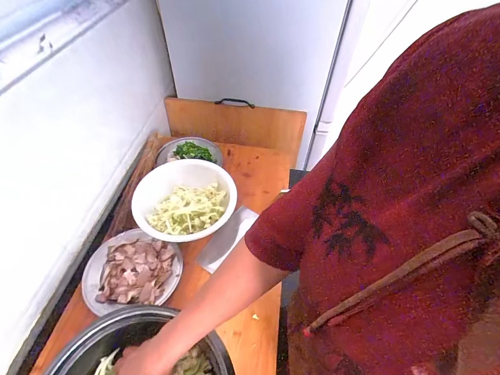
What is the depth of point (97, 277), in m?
0.584
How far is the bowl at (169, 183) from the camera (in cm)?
67.6
